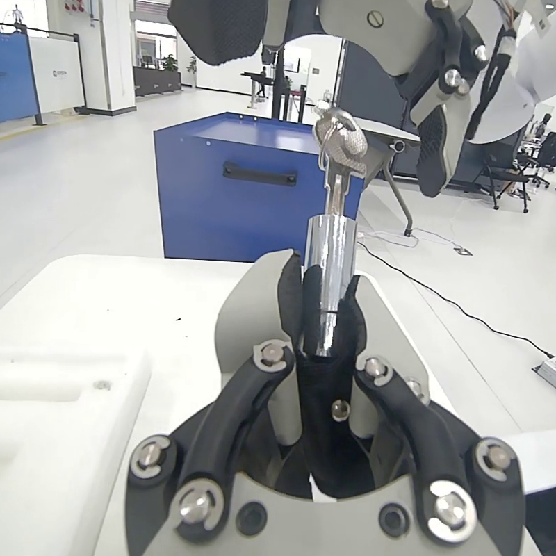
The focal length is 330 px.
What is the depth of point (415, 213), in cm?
330.7
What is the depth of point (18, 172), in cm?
256.5
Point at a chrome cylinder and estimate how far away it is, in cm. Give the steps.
Pixel: (332, 234)
Opposite edges: (321, 355), (333, 215)
Size in the image = sqrt((333 - 321)^2 + (355 - 215)^2) = 141 px
Physical size: about 5.0 cm
Depth = focal length * physical size / size in the image = 330 * 5.0 / 141 = 11.7 cm
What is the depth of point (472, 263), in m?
2.451
